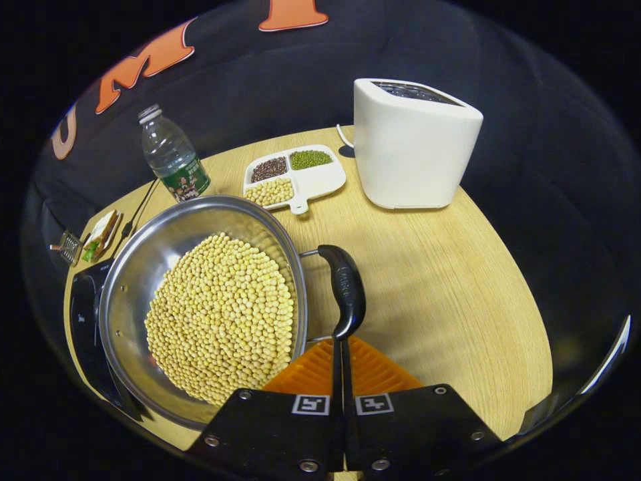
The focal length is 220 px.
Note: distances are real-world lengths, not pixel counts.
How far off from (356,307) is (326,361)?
0.044 m

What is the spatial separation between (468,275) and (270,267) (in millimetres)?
215

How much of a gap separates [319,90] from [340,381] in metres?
0.601

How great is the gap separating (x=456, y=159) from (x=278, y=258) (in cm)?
22.0

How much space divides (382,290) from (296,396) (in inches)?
6.10

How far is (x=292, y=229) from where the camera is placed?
10.35 inches

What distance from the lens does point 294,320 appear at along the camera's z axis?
172 millimetres

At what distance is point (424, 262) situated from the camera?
209mm

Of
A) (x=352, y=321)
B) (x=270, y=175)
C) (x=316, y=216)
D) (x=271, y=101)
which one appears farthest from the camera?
(x=271, y=101)

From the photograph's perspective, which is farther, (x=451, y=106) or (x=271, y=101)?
(x=271, y=101)

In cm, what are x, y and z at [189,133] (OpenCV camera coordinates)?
(-35.4, -32.2, 42.2)

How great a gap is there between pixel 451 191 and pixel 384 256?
0.125 meters

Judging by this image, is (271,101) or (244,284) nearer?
(244,284)

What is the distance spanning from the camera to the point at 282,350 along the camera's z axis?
0.519ft

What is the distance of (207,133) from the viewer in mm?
443

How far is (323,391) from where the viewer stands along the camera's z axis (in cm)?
7.3

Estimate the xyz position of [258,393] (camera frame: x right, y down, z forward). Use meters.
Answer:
(-0.026, 0.068, 0.061)

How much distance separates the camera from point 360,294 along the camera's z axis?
13.4 cm

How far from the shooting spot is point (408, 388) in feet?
0.219

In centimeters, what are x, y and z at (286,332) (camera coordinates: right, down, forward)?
(-3.0, 9.0, 16.8)

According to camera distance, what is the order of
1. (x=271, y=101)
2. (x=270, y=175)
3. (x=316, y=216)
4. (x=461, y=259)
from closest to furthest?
1. (x=461, y=259)
2. (x=316, y=216)
3. (x=270, y=175)
4. (x=271, y=101)

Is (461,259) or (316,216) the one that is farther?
(316,216)

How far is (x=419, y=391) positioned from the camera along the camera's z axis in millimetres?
57
